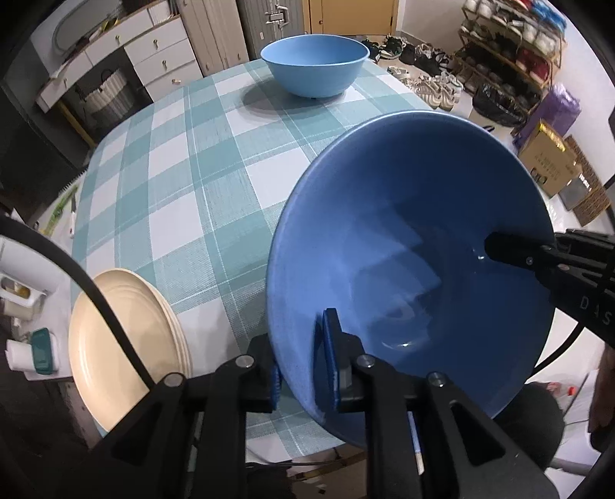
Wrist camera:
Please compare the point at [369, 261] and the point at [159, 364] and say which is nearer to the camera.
the point at [369, 261]

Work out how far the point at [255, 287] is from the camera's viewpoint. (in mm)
233 millimeters

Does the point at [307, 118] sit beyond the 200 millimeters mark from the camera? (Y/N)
Y

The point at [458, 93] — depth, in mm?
930 millimeters

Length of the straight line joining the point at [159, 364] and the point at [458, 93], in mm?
1685 millimeters

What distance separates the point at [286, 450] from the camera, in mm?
172 millimeters

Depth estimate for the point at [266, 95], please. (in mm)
349 millimeters

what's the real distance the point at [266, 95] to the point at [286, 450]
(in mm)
512 millimeters

